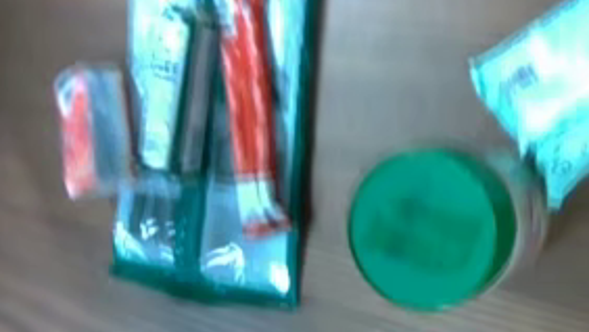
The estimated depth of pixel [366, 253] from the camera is 10.8 inches.
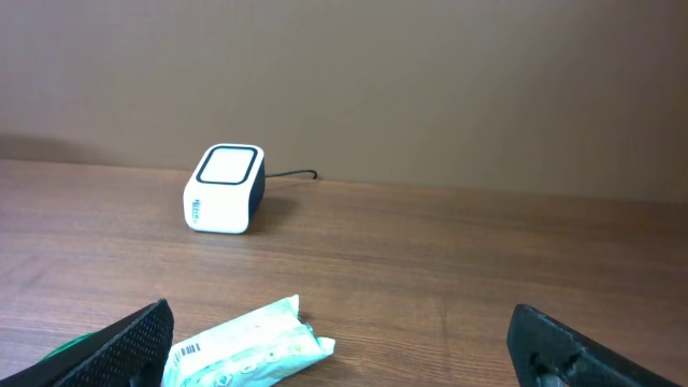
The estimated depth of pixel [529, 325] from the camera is 3.3 inches.
